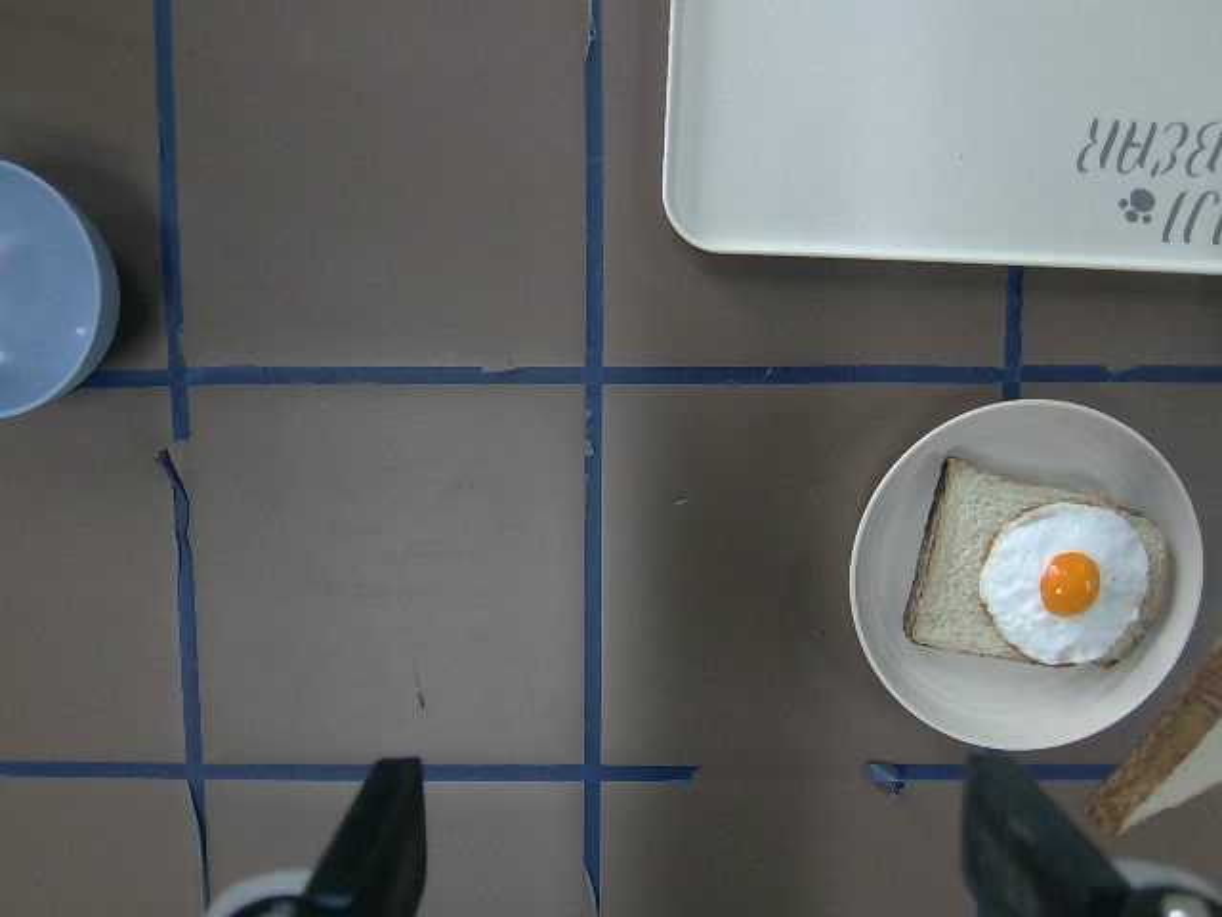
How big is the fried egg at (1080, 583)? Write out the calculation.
Physical size ≈ 9.5 cm
Endpoints: (980, 583), (1146, 583)
Size in the image = 1146 − 980 = 166 px
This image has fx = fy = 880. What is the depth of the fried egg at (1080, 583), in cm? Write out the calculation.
Depth = focal length × physical size ÷ size in the image = 880 × 9.5 ÷ 166 = 50.4 cm
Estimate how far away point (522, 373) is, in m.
0.51
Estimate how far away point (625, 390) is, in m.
0.51
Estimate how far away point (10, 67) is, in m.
0.50
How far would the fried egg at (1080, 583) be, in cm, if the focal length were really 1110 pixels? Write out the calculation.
Depth = focal length × physical size ÷ size in the image = 1110 × 9.5 ÷ 166 = 63.5 cm
